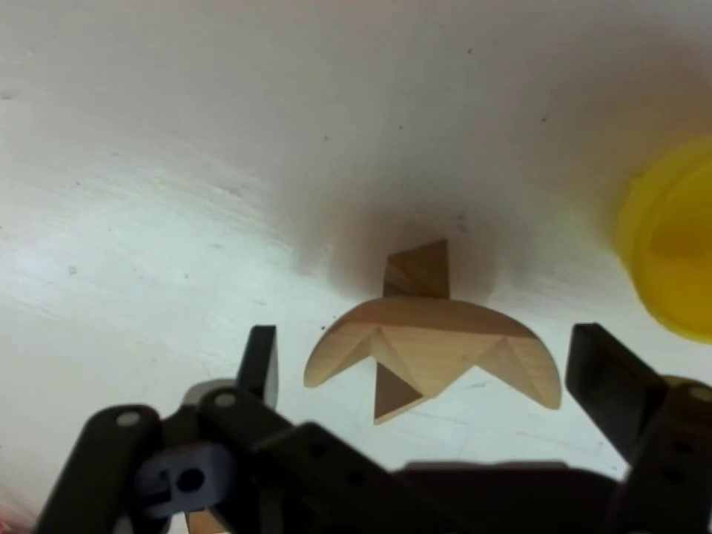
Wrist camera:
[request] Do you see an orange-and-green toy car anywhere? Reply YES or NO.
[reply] NO
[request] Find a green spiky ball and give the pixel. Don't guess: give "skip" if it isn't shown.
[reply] skip
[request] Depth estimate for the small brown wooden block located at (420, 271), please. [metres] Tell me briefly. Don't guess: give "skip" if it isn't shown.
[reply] 0.179 meters, roughly.
